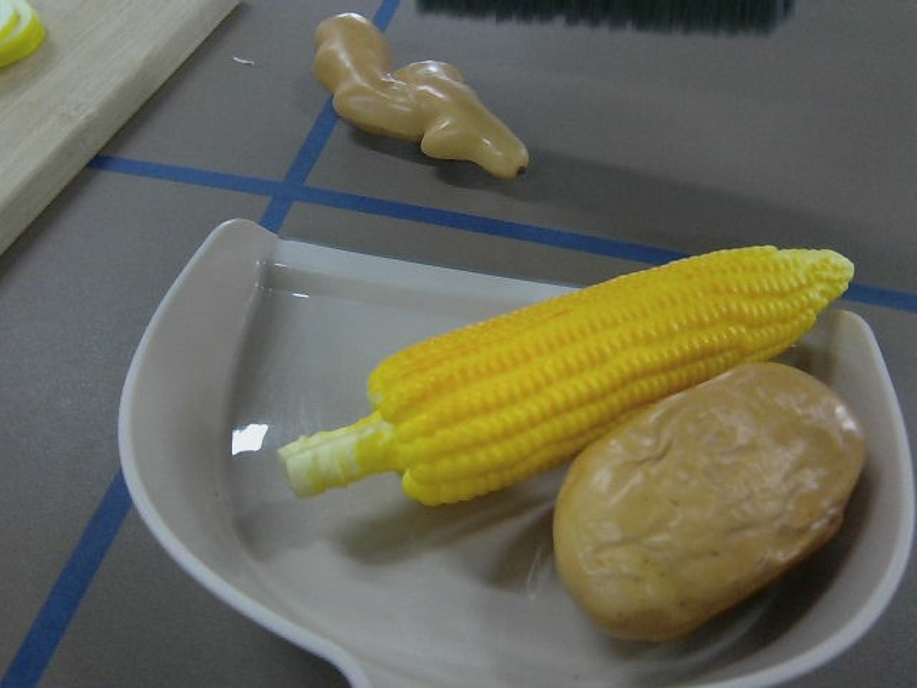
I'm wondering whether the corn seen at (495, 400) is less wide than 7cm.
Yes.
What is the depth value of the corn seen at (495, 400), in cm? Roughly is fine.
18cm.
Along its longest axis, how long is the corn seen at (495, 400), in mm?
It's 198mm long.
